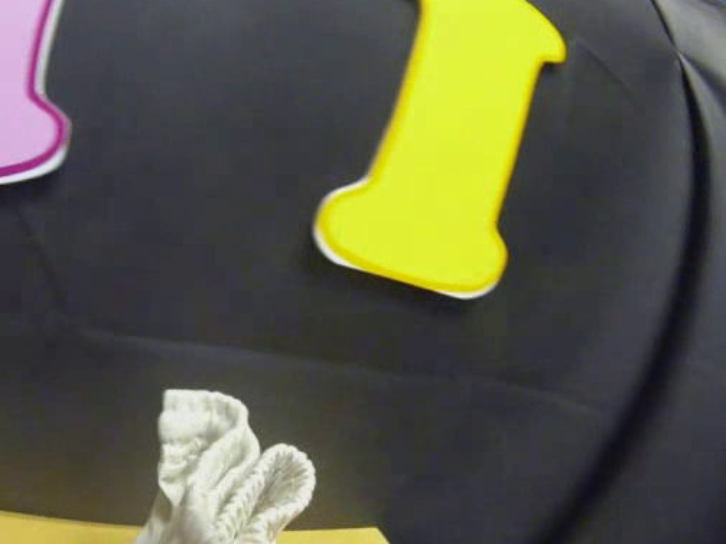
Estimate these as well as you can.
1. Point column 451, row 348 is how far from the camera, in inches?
14.9 inches
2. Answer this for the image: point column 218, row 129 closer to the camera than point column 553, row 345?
yes
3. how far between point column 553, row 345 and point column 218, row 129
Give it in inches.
14.7 inches
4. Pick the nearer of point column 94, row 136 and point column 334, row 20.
point column 94, row 136
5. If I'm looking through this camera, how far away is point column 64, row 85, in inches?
7.7 inches
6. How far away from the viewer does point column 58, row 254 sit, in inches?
8.8 inches
